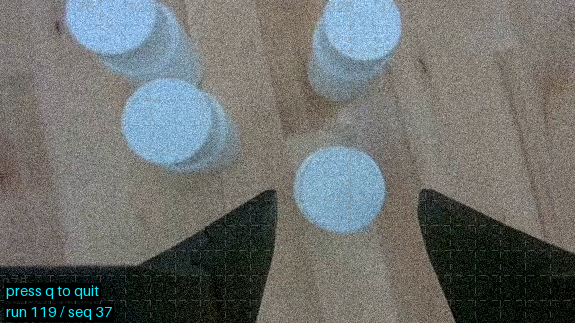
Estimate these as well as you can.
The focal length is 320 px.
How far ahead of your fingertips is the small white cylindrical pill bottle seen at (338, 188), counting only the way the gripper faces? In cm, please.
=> 2cm
